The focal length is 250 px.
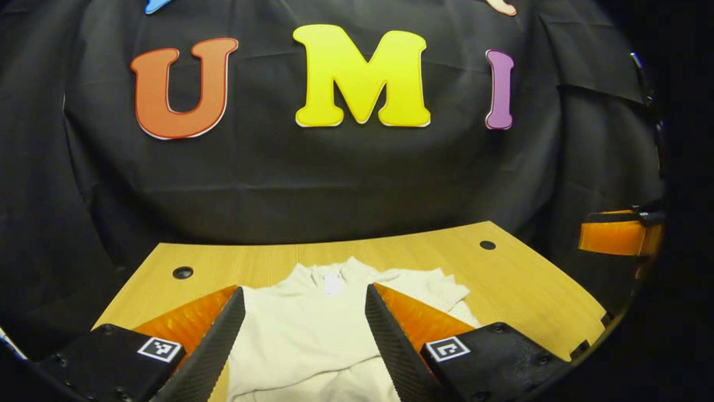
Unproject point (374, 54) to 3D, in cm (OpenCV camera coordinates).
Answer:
(6.0, -40.1, 50.7)

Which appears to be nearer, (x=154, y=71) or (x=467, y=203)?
(x=154, y=71)

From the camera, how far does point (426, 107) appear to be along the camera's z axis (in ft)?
1.951

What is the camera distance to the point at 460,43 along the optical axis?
0.544 meters

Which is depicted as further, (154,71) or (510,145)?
(510,145)

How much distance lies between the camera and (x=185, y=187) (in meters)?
0.518

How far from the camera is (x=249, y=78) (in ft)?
1.508

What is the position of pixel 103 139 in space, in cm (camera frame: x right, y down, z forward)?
(-67.1, -18.2, 37.9)

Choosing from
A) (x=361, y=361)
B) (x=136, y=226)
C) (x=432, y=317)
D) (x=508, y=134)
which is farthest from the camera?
(x=508, y=134)

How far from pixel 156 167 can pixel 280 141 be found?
0.343 meters

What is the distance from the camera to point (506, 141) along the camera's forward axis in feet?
2.317

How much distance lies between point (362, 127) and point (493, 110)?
1.448 ft

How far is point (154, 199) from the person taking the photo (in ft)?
1.646

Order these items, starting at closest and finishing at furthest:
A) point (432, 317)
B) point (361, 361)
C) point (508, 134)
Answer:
point (432, 317) < point (361, 361) < point (508, 134)

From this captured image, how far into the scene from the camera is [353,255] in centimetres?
60.3

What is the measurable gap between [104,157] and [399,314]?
0.785 metres

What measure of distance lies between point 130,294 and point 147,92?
21.84 inches

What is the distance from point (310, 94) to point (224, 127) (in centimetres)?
22.0

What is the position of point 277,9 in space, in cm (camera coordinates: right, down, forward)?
(-16.4, -52.5, 40.1)

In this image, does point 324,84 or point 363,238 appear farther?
point 363,238

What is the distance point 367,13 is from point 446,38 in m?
0.242

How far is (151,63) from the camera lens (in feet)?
1.177

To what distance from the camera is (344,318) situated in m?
0.384
